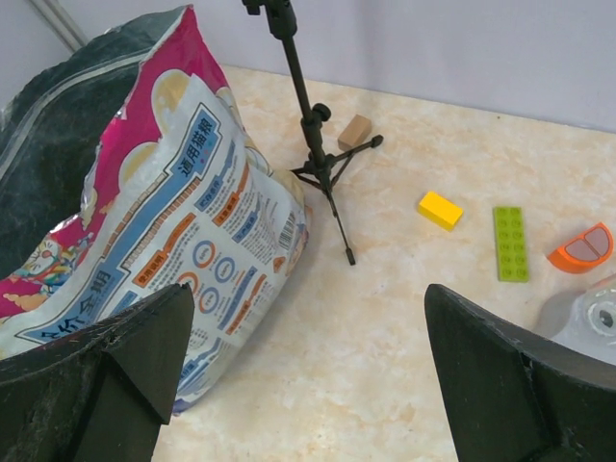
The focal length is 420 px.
Please estimate how far pixel (285, 200) lies from the pet-food bag at (186, 202). Give it in cm.
Best guess: 13.6 cm.

How far does pixel (89, 273) sit from pixel (414, 166), in cm?
I'd say 43.5 cm.

Can you tell if pixel (117, 105) is more than 50 cm away from the camera? Reply YES or NO.
NO

Range to the pet-food bag at (186, 202), in cm?
Estimated at 32.1 cm.

What's the depth of pixel (518, 305) in this frame, in cm?
Roughly 48.3 cm.

